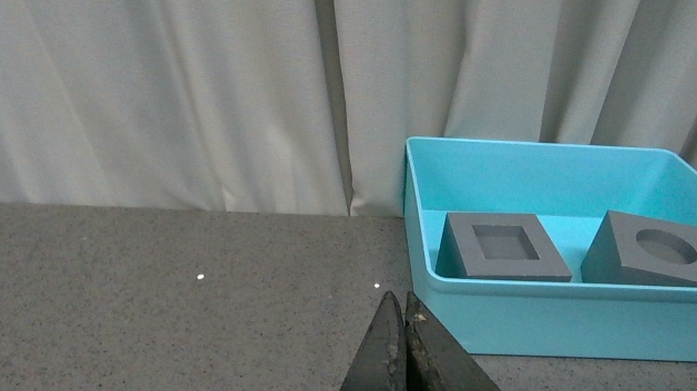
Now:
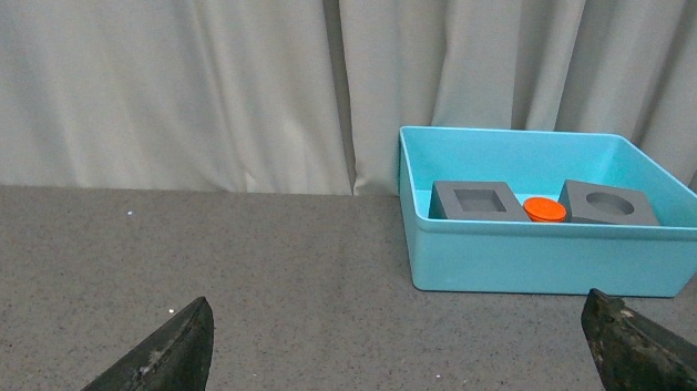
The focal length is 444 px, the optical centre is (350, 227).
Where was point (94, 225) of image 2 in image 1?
[40, 255]
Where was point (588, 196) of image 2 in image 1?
[639, 235]
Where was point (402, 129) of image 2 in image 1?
[409, 140]
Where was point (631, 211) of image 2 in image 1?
[693, 258]
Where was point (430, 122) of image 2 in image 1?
[443, 131]
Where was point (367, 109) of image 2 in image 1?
[366, 119]
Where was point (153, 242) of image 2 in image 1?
[108, 279]
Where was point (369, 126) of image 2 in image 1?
[369, 140]
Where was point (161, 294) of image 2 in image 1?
[108, 355]
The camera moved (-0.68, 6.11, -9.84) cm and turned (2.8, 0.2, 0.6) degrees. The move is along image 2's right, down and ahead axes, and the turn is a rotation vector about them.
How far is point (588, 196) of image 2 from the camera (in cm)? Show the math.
Match in image 1: (639, 235)
Lens distortion: small
Corrected for the turn = (639, 235) rotated by (-2.8, -0.2, -0.6) degrees = (638, 254)
Disparity in y = 254 - 196 = 58 px
Pixels from centre = 254 - 227 = 27 px
Depth = (focal length * move down - pixels from centre * move ahead) / disparity = (444 * 6.11 - 27 * (-9.84)) / 58 = (2712.84 - (-265.68)) / 58 = 2978.52 / 58 = 51.4 cm
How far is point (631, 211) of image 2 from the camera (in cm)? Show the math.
Match in image 1: (693, 258)
Lens distortion: small
Corrected for the turn = (693, 258) rotated by (-2.8, -0.2, -0.6) degrees = (692, 276)
Disparity in y = 276 - 211 = 65 px
Pixels from centre = 276 - 227 = 49 px
Depth = (focal length * move down - pixels from centre * move ahead) / disparity = (444 * 6.11 - 49 * (-9.84)) / 65 = (2712.84 - (-482.16)) / 65 = 3195 / 65 = 49.2 cm
